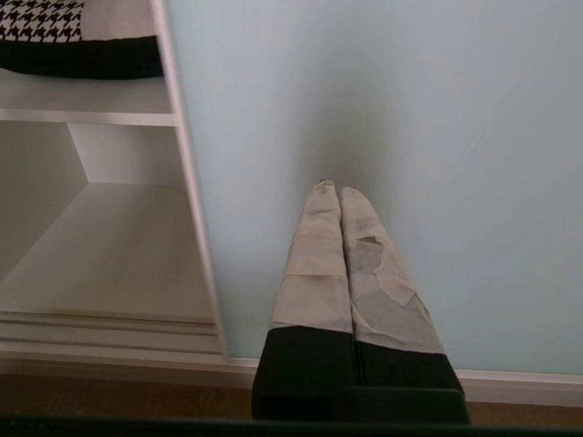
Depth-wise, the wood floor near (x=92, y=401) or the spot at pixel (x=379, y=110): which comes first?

The spot at pixel (x=379, y=110)

